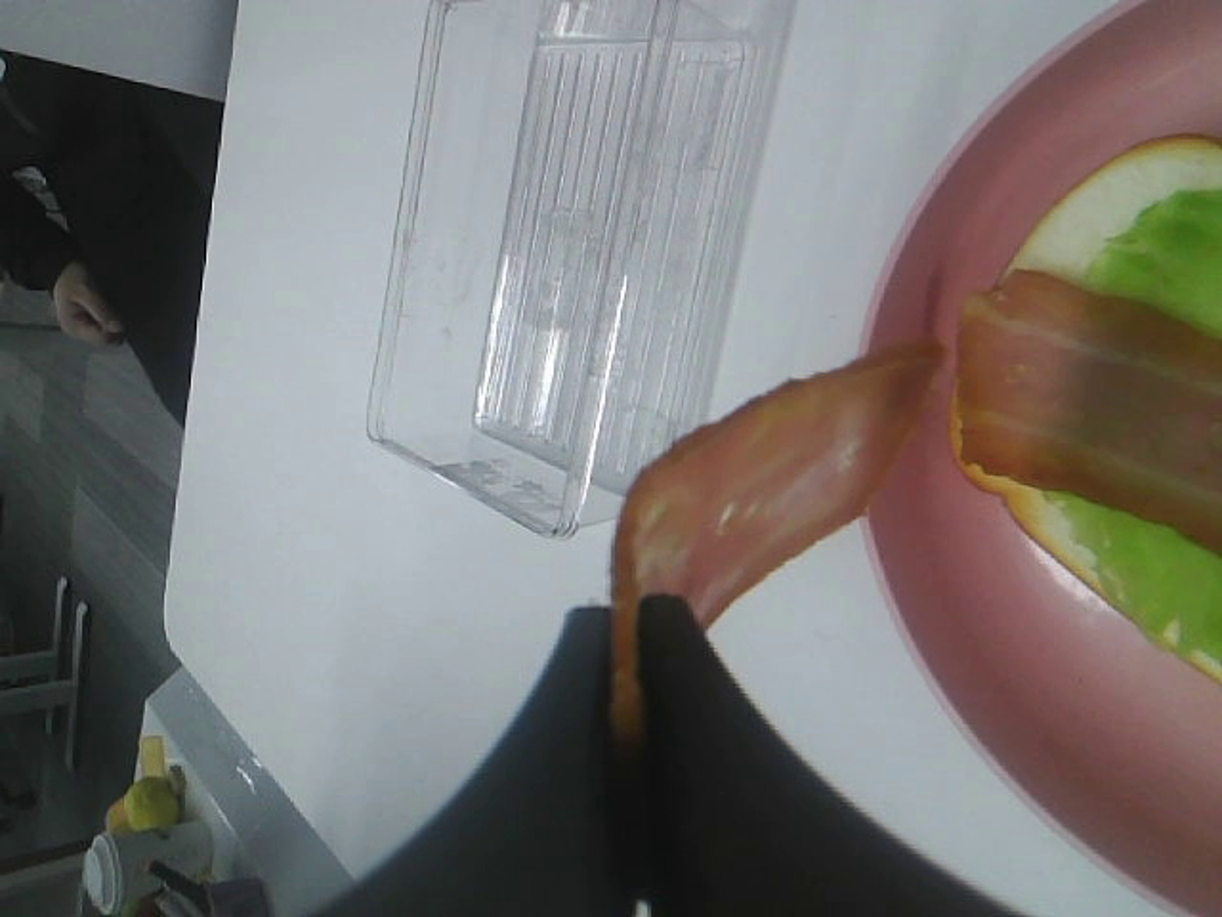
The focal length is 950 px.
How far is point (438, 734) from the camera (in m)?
0.454
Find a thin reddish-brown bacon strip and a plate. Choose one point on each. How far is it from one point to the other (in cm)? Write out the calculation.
Thin reddish-brown bacon strip: at (1089, 392), depth ≈ 21.8 cm
Plate: at (1093, 717), depth ≈ 23.0 cm
Gap in the image plane ≈ 7.7 cm
Depth gap = 23.0 - 21.8 = 1.2 cm
Straight-line distance = √(gap in the image plane² + depth gap²) = √(7.7² + 1.2²) = 7.8 cm
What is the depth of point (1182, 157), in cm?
21.1
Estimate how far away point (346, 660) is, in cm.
51.6
